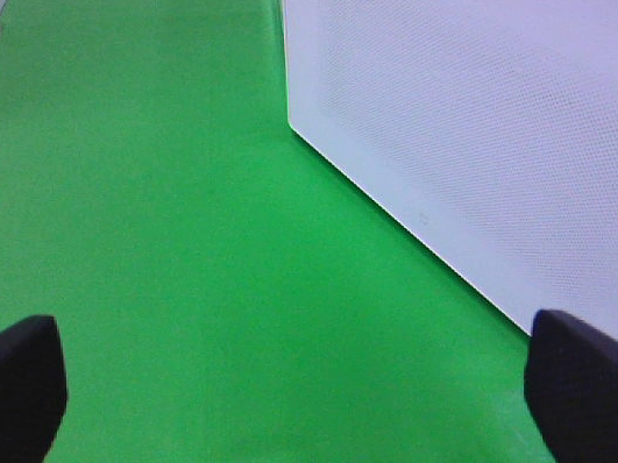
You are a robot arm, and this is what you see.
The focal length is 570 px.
Q: Measure the straight-line distance from the white panel at <487, 126> to the spot at pixel <548, 408>. Answer in cm.
A: Approximately 25.5 cm
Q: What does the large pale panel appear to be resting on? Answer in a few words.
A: A plain flat surface
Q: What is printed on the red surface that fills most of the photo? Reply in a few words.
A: The surface is green, with nothing printed on it.
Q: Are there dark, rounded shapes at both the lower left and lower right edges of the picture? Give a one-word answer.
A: Yes
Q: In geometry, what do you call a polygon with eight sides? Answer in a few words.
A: An octagon
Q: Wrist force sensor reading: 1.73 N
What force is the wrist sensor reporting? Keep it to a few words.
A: 1.73 N
